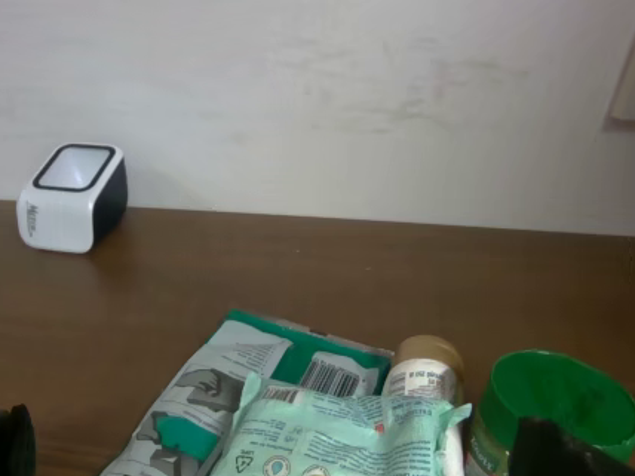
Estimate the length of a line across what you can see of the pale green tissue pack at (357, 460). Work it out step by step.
Actual span: about 10.4 cm
Edge pixels: (225, 442), (441, 472)
Span in pixels = sqrt((441 - 225)^2 + (472 - 442)^2) = 218 px
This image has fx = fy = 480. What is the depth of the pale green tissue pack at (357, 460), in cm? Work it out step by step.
Distance = focal length * actual span / span in pixels = 480 * 10.4 / 218 = 22.9 cm
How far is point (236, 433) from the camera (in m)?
0.249
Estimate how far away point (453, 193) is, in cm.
58.9
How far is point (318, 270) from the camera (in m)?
0.503
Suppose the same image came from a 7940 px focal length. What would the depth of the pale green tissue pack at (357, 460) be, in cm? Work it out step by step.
Distance = focal length * actual span / span in pixels = 7940 * 10.4 / 218 = 378.8 cm
